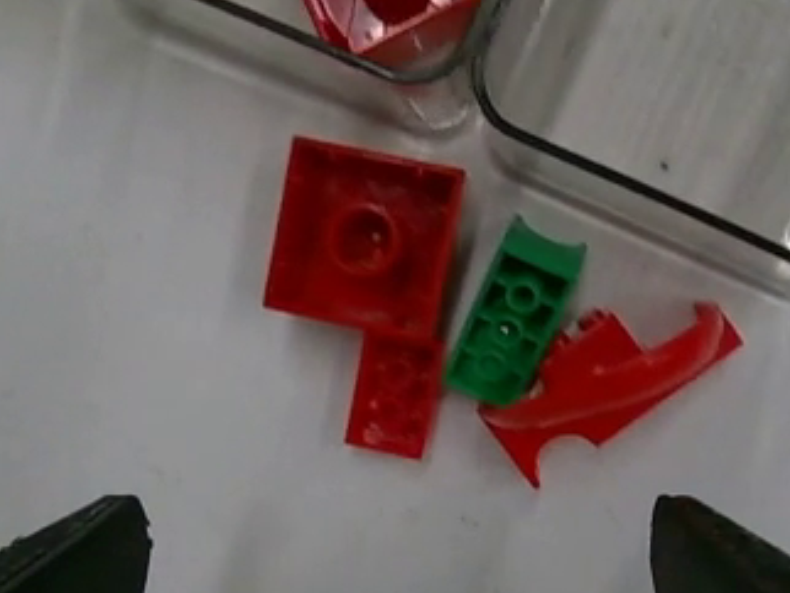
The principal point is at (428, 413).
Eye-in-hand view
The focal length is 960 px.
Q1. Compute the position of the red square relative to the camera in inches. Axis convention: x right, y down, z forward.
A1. (-0.5, -1.3, 6.9)

